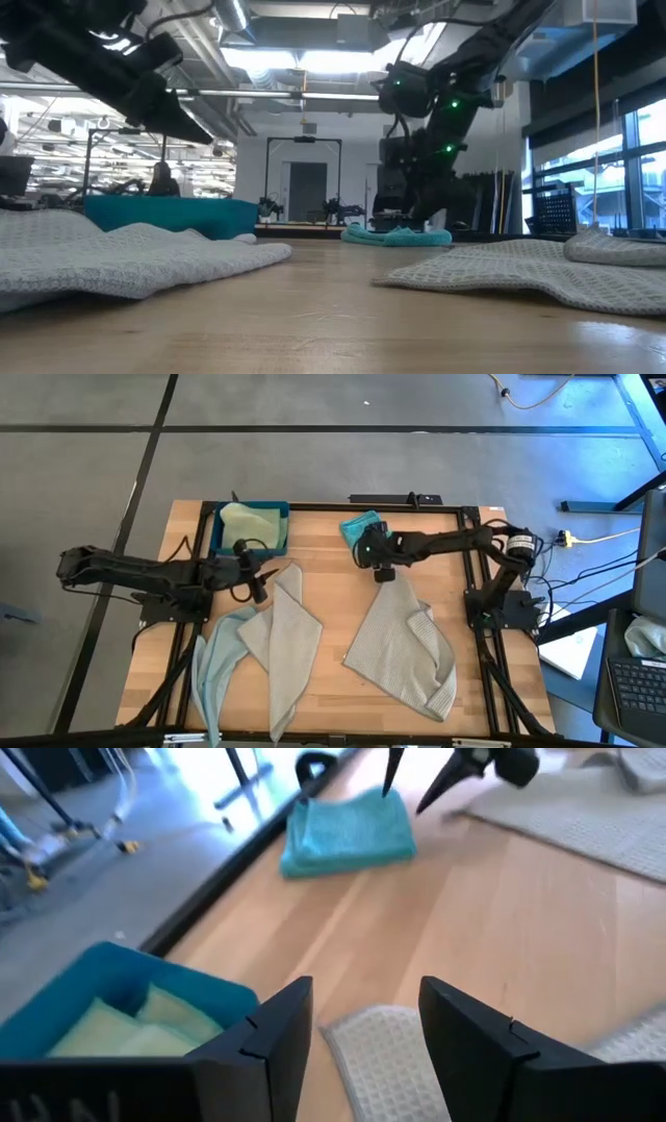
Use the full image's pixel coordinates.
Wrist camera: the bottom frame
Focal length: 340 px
Question: Estimate the distance between the camera and the blue tray @ (156, 973). [centimetres] No need to be exact.
Answer: 27

